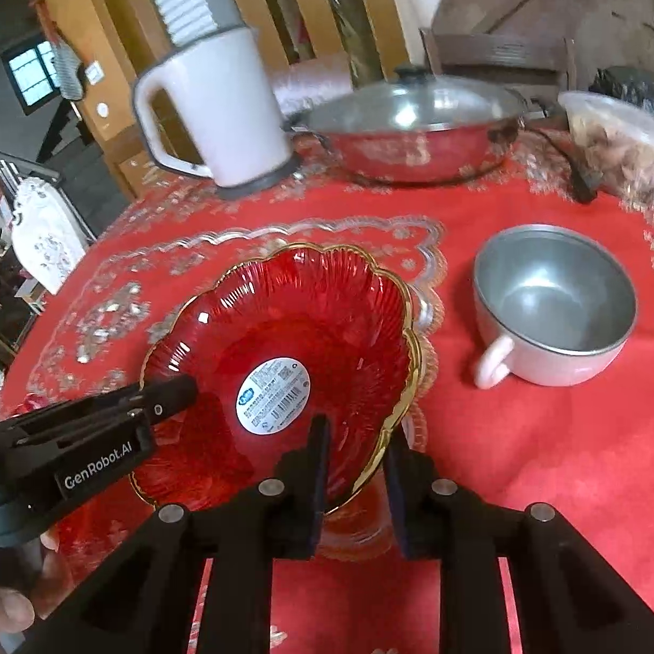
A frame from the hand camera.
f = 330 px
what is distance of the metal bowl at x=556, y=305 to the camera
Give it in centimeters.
roughly 18.9 centimeters
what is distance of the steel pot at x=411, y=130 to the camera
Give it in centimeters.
roughly 24.6 centimeters
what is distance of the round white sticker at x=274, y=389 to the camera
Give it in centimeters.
roughly 16.2 centimeters
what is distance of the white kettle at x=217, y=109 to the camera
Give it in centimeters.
roughly 31.9 centimeters
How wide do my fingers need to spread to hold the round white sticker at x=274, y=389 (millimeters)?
roughly 44 millimeters
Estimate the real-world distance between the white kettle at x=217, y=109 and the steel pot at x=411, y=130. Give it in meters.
roughly 0.256 meters
